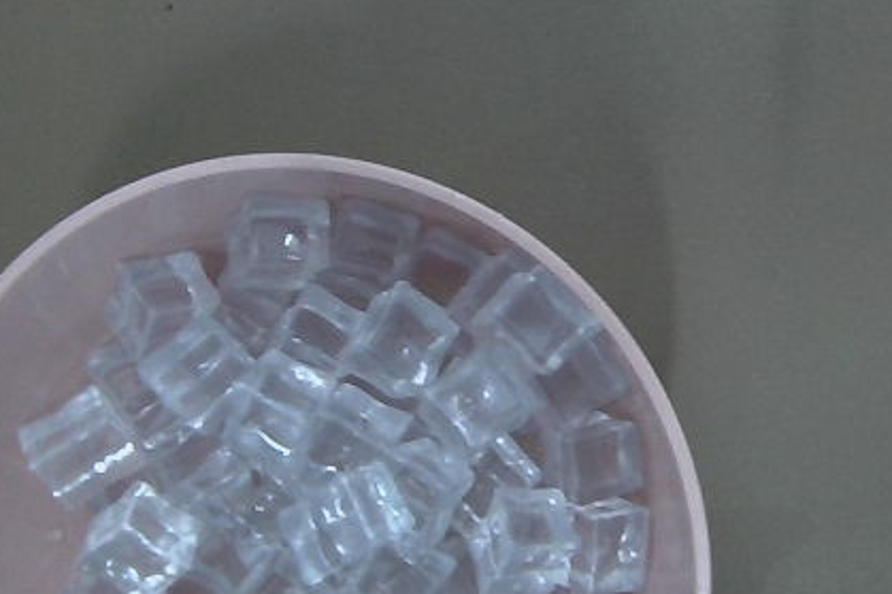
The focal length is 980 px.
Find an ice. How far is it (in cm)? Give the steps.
Pixel: (81, 450)
Opposite edges: (38, 476), (127, 421)
Size in pixels = sqrt((127 - 38)^2 + (476 - 421)^2) = 105 px
Physical size: about 2.8 cm
Depth = focal length * physical size / size in pixels = 980 * 2.8 / 105 = 26.1 cm
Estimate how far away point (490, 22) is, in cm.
32.2
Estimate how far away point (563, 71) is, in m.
0.321
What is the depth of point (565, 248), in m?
0.325
